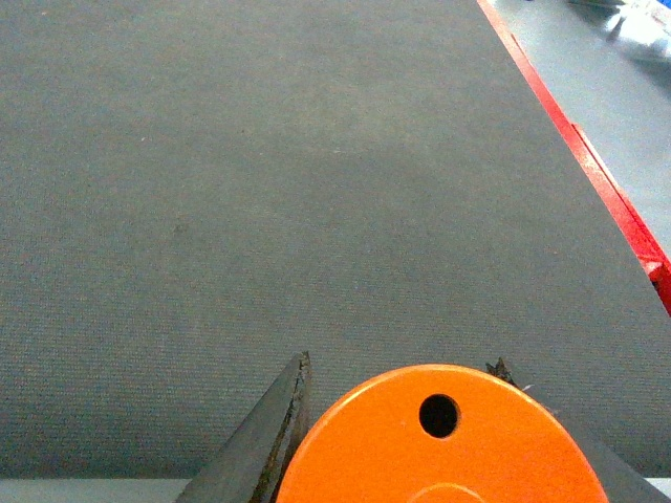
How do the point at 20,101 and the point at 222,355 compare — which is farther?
the point at 20,101

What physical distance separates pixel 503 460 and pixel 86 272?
0.286 m

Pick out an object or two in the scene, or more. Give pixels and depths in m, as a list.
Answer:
- orange cap (440, 441): 0.062 m

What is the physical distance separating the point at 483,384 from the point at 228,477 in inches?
1.64

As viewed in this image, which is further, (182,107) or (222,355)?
(182,107)

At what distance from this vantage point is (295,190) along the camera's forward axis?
0.353 m

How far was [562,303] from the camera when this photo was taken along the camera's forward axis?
320 mm

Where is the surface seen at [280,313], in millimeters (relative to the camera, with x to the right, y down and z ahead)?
(-40, 35, 275)

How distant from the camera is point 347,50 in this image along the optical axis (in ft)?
1.806

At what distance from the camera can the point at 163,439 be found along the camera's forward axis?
0.758 ft

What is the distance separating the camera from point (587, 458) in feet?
0.209

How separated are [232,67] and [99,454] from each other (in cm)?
40.9

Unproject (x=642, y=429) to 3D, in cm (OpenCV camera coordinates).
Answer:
(19.6, 11.0, 27.2)

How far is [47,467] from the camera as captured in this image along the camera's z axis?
22.5 centimetres

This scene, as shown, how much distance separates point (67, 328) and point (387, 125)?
34.2 cm

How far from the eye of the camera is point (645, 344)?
1.009 feet

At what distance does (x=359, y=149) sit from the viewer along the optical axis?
1.334ft

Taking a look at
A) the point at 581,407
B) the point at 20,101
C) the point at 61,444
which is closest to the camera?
the point at 61,444
